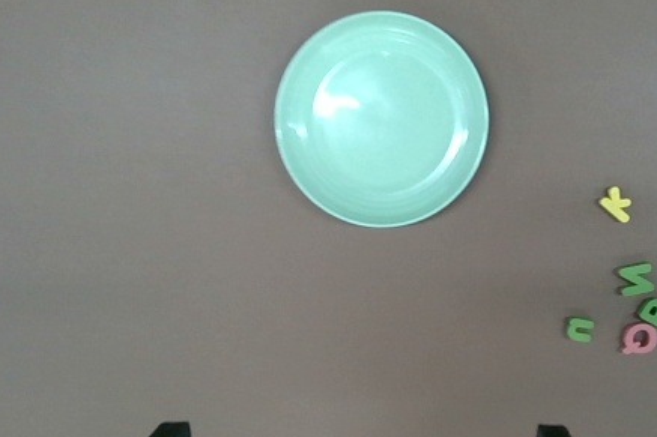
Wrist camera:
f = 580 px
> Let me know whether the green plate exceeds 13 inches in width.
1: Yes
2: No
2
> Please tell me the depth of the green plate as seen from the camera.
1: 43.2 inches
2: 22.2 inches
2
